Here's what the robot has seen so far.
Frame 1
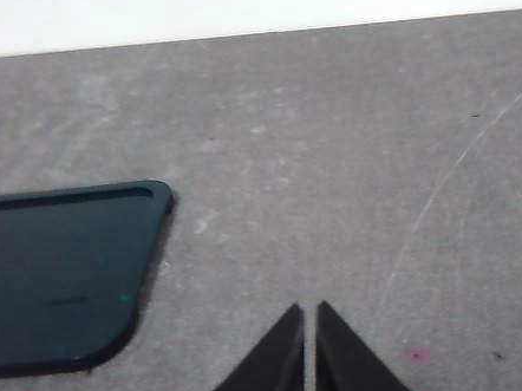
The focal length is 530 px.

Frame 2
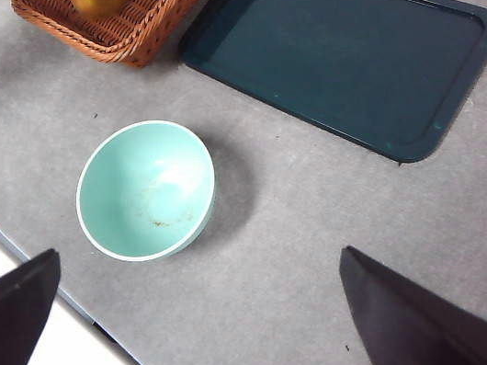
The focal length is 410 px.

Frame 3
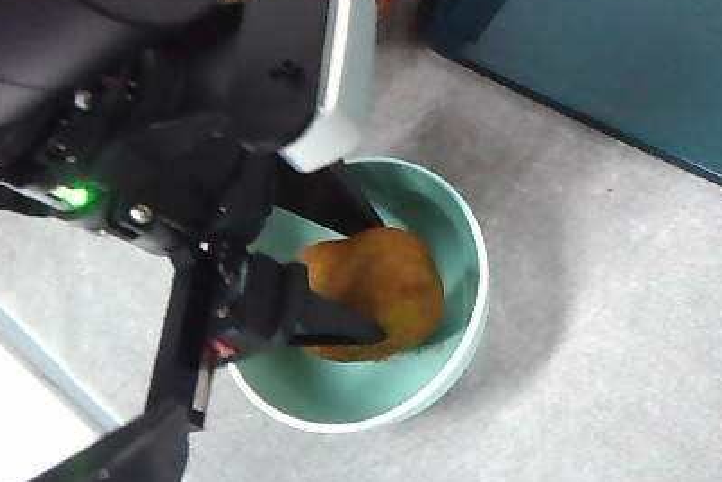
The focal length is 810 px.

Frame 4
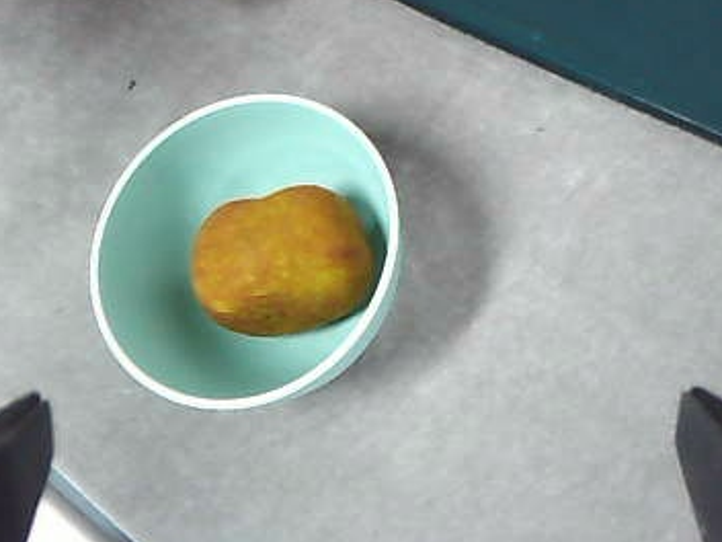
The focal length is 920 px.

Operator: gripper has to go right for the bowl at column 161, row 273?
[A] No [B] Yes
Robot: [A]
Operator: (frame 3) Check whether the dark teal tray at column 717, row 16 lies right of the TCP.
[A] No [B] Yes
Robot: [B]
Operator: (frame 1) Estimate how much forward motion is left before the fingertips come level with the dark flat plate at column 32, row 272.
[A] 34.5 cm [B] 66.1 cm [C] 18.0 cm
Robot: [C]
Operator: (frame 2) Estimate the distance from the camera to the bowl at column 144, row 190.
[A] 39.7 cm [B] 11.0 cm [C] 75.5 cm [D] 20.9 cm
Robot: [A]
